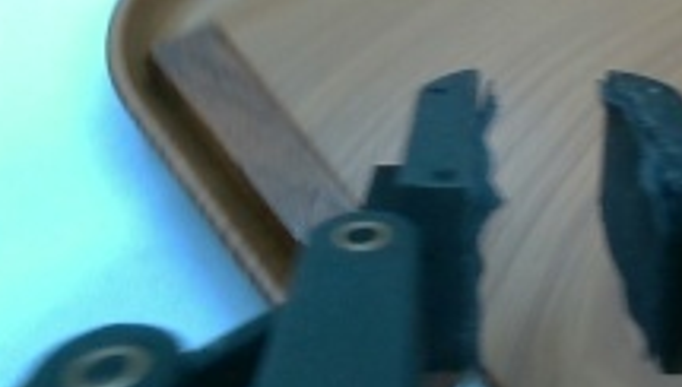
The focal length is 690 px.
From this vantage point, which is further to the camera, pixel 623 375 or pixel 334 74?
pixel 334 74

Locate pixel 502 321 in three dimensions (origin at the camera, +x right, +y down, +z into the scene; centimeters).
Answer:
(3.0, 2.4, 12.8)

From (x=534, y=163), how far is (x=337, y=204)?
0.046 m

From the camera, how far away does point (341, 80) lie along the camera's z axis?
0.499ft

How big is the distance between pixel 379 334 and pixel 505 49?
11.1cm

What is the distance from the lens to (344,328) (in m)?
0.064

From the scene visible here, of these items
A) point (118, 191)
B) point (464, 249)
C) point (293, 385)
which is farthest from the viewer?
point (118, 191)

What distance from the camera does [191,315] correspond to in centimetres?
13.2

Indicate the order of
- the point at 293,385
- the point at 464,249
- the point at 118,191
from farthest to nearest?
the point at 118,191, the point at 464,249, the point at 293,385

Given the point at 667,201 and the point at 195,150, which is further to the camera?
the point at 195,150

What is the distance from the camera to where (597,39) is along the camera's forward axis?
6.24 inches

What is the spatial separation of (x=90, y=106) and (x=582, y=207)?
0.103 meters

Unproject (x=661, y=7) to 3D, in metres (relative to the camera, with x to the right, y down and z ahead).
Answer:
(0.083, -0.048, 0.164)

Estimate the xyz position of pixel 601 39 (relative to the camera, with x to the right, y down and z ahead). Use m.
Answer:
(0.064, -0.038, 0.159)

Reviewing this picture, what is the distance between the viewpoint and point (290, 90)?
0.151m

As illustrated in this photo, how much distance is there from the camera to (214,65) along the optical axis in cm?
13.9

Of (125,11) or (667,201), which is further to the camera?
(125,11)

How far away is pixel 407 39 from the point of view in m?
0.158

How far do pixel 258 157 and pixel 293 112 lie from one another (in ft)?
0.071

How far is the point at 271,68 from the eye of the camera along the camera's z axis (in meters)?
0.153

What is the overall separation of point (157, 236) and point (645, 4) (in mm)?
128

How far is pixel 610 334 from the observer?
4.99 inches

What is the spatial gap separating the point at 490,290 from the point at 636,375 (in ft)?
0.102
